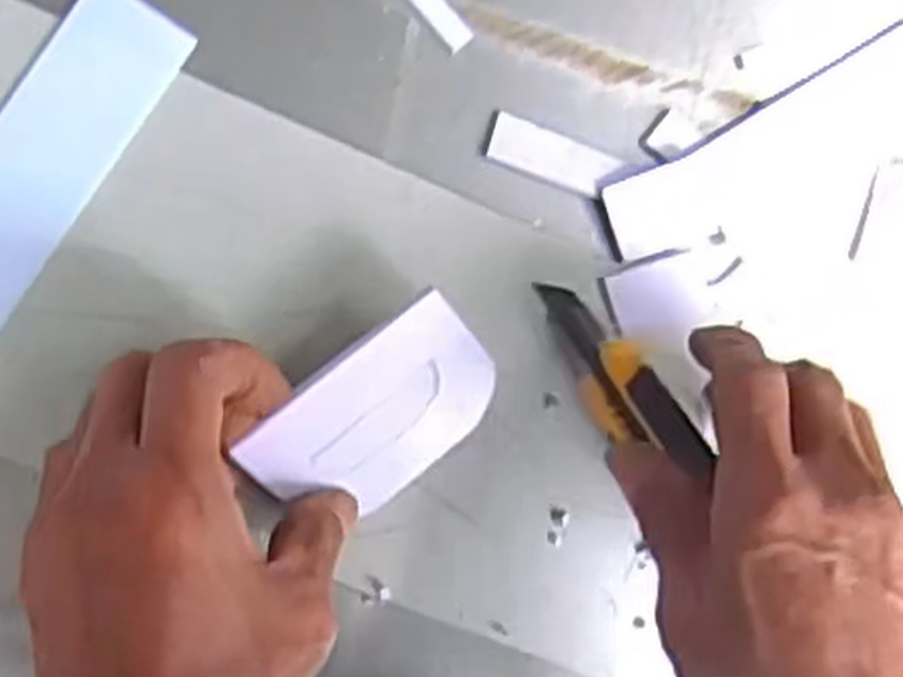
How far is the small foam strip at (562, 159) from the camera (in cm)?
42.1
